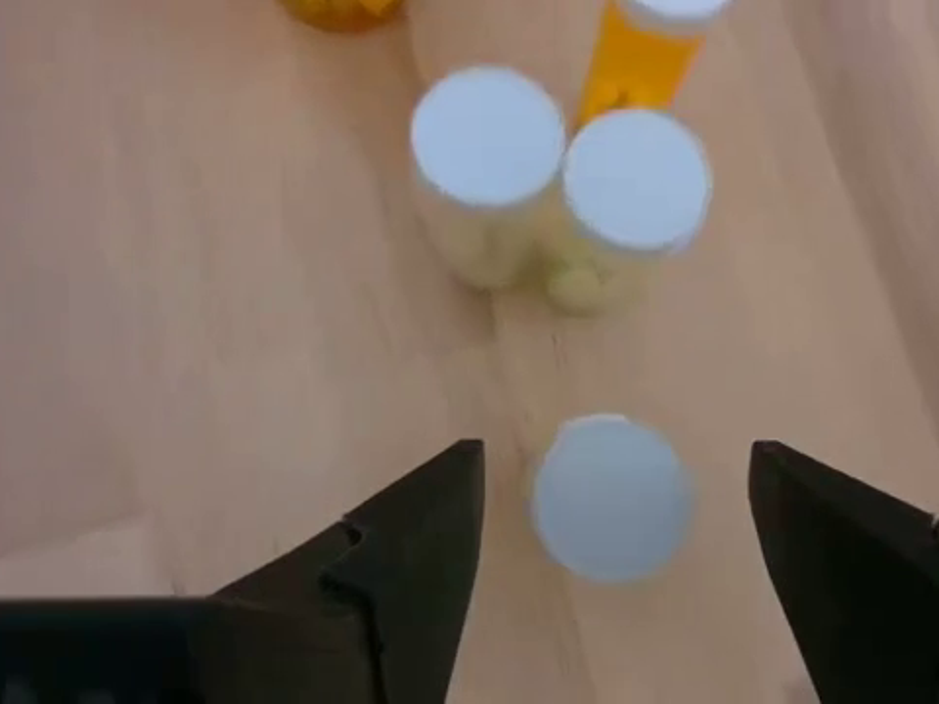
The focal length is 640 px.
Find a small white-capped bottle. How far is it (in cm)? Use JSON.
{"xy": [615, 495], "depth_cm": 10.2}
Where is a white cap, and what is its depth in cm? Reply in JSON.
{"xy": [488, 124], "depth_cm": 11.0}
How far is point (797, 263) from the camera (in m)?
0.181
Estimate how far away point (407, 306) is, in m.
0.165
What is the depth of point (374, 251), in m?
0.167
